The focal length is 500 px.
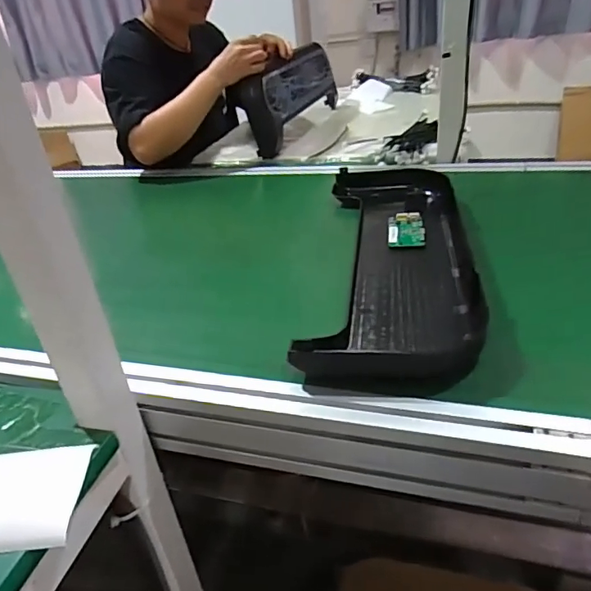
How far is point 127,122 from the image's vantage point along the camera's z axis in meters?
1.032

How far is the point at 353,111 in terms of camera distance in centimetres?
135.7

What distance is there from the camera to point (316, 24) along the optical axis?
262.9 cm

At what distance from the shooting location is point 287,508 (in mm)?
1090

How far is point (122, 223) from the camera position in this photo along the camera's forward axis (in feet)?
3.786

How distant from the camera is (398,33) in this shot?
2.529 meters

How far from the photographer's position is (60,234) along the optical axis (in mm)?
384

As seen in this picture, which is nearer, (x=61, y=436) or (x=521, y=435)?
(x=521, y=435)

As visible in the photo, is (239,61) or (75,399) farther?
(239,61)

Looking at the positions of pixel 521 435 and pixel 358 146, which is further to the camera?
pixel 358 146

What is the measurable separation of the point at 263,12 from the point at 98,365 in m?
2.200

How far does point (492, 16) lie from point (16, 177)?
2.604 m

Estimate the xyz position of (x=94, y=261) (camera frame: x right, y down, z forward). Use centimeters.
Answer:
(-46.3, -7.8, 115.6)

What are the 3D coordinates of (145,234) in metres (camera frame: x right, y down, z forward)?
(-0.354, -0.144, 1.180)

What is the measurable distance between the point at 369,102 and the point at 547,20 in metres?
1.515

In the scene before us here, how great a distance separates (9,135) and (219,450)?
0.371 meters

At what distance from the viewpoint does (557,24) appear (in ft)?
7.657

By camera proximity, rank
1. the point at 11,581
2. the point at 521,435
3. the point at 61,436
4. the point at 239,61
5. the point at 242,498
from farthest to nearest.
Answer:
the point at 242,498 → the point at 239,61 → the point at 61,436 → the point at 521,435 → the point at 11,581

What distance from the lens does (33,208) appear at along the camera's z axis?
1.179ft

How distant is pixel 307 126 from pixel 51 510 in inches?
43.73

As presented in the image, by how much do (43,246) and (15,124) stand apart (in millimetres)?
87

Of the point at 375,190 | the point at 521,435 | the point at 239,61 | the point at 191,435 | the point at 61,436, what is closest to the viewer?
the point at 521,435

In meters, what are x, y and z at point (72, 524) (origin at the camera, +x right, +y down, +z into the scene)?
(-0.184, 0.189, 0.414)
